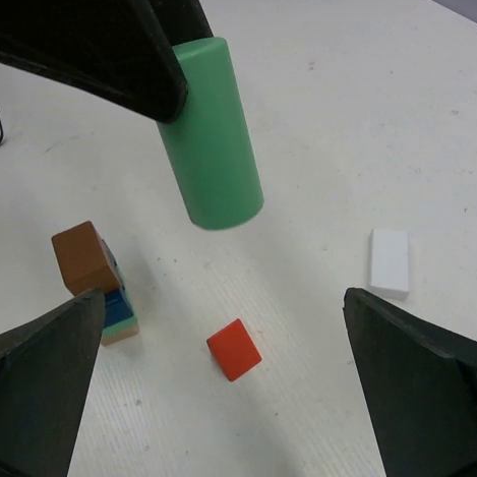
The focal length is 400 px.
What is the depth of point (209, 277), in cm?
34.7
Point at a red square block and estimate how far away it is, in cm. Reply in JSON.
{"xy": [234, 350], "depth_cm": 29.3}
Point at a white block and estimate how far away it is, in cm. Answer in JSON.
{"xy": [390, 243], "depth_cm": 34.4}
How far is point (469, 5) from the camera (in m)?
0.57
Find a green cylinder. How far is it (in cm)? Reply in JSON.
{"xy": [206, 141], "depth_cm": 13.2}
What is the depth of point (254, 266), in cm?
35.0
